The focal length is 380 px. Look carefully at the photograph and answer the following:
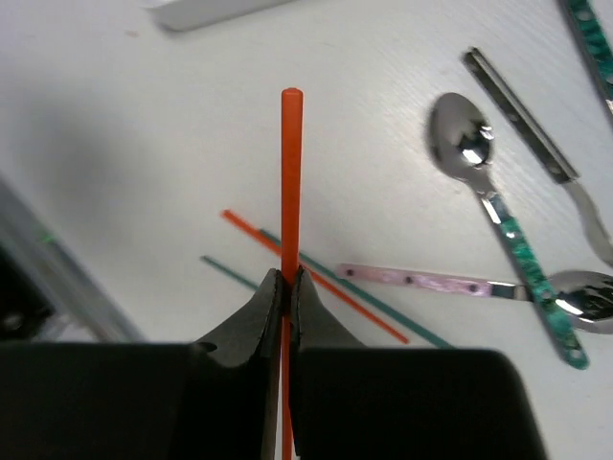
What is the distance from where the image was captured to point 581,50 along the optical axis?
25.4 cm

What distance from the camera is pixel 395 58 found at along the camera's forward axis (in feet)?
0.936

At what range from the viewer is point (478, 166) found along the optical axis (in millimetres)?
270

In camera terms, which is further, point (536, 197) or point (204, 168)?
point (204, 168)

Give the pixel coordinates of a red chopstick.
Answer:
(289, 172)

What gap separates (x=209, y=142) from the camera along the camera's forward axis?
1.081 ft

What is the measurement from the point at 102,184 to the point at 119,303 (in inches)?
4.63

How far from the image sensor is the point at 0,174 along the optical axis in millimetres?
394

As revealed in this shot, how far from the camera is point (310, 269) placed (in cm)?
31.6

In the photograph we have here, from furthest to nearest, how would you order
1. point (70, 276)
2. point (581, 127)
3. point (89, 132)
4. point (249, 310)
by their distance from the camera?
1. point (70, 276)
2. point (89, 132)
3. point (581, 127)
4. point (249, 310)

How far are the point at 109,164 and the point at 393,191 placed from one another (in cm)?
26.7

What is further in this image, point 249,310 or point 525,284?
point 525,284

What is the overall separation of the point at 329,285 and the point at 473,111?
6.63 inches

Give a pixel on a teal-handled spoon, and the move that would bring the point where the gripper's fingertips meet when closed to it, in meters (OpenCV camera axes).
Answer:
(497, 219), offset (0.147, -0.028, 0.126)

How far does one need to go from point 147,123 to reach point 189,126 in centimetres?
4.3

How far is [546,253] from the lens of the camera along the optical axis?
0.889 ft

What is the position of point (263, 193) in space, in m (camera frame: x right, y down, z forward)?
(-0.037, -0.036, 0.321)

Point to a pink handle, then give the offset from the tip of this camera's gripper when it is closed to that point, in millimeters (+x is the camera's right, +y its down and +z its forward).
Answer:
[421,281], offset (96, 19, 143)

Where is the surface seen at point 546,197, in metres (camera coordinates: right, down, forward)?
(0.173, -0.027, 0.268)

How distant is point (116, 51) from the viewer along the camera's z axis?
1.131ft
